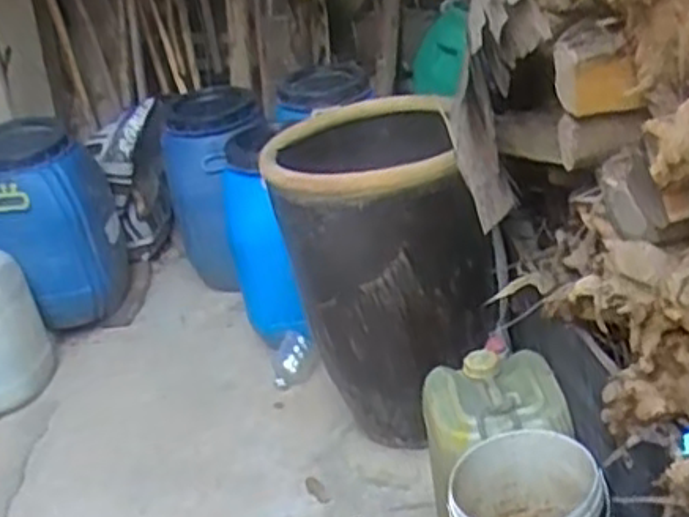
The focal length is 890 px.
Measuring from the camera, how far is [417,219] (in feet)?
5.376

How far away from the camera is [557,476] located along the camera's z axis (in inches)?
55.11

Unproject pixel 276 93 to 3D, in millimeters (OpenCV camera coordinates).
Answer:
(-194, -475, 2741)

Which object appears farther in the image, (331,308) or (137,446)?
(137,446)

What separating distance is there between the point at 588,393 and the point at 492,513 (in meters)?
0.258

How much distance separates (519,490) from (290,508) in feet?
2.283

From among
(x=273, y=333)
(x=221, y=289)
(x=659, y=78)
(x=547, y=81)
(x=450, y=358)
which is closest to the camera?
(x=659, y=78)

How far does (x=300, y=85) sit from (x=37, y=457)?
1.257 meters

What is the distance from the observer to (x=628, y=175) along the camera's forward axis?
1123 millimetres

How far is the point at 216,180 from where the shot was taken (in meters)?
2.435

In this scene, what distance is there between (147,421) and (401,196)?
106.6cm

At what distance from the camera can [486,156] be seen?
140.2 centimetres

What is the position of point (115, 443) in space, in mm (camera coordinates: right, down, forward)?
(-572, 468, 2246)

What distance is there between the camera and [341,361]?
197.6cm

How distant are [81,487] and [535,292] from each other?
50.73 inches

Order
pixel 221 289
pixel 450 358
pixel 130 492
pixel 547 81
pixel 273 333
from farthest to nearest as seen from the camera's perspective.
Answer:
pixel 221 289 → pixel 273 333 → pixel 130 492 → pixel 450 358 → pixel 547 81

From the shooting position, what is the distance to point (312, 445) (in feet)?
6.879

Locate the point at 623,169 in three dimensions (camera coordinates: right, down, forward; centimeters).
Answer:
(35.7, -11.2, 114.2)

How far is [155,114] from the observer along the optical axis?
279.6 cm

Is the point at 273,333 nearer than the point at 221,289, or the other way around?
the point at 273,333

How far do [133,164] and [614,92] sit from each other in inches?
78.58

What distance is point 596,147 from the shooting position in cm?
126.6
